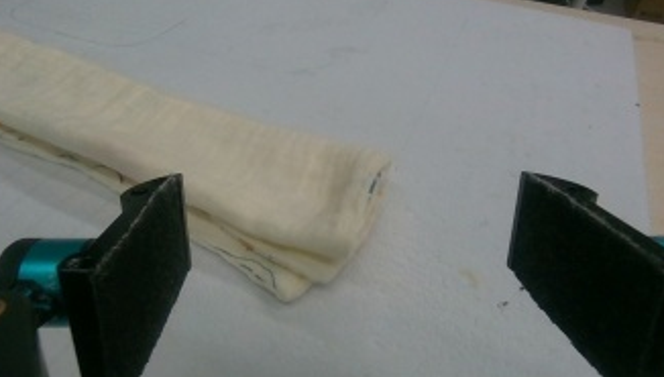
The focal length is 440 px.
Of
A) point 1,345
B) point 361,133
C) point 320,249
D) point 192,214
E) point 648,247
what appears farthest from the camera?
point 361,133

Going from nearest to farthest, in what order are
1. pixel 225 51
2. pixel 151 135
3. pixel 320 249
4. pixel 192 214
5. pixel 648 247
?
pixel 648 247 < pixel 320 249 < pixel 192 214 < pixel 151 135 < pixel 225 51

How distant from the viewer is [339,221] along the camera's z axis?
0.553 ft

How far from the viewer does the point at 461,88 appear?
0.969 ft

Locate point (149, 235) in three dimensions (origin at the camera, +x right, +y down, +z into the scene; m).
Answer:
(-0.034, 0.009, 0.081)

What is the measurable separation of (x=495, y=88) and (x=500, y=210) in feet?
0.37

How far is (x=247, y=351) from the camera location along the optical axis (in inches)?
6.29

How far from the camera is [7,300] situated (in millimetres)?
58

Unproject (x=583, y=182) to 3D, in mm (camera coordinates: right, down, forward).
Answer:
(130, -3, 238)

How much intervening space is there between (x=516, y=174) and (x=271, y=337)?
0.15 meters

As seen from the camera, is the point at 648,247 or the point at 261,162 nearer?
the point at 648,247

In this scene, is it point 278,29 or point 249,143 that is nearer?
point 249,143

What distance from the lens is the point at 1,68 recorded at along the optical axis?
256mm

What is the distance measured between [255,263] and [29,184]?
0.13m

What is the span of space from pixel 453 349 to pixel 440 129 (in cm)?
13.6

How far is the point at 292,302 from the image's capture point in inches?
6.91

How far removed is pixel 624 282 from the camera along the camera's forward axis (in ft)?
0.24

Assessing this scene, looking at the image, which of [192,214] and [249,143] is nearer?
[192,214]

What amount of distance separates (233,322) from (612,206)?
19.0 centimetres

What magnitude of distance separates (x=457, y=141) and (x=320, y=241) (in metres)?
0.12

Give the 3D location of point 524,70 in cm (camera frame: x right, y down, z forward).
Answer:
(13.4, -8.3, 31.7)

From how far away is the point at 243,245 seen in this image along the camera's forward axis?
0.603 feet

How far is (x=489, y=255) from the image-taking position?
19.9cm
